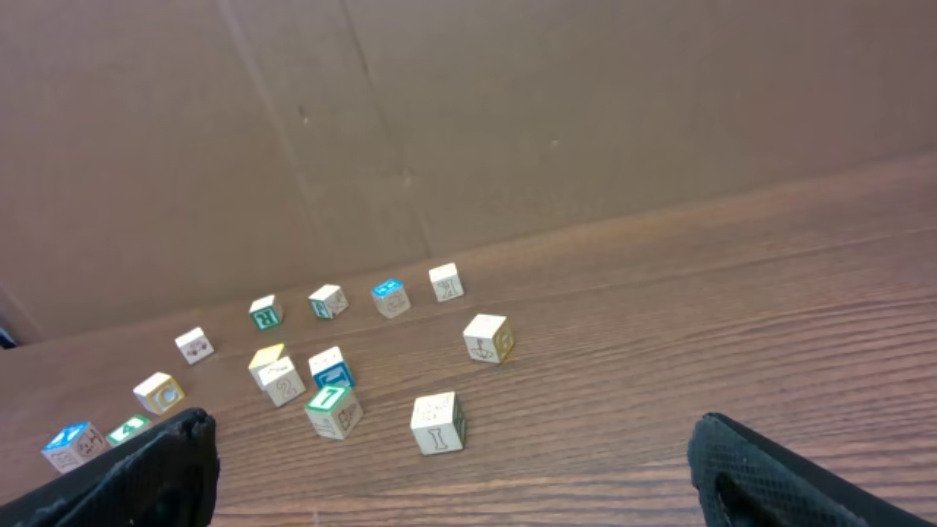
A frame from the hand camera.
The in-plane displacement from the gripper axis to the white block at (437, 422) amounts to 2.0 cm left and 16.5 cm down.
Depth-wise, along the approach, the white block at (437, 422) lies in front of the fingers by 17.9 cm.
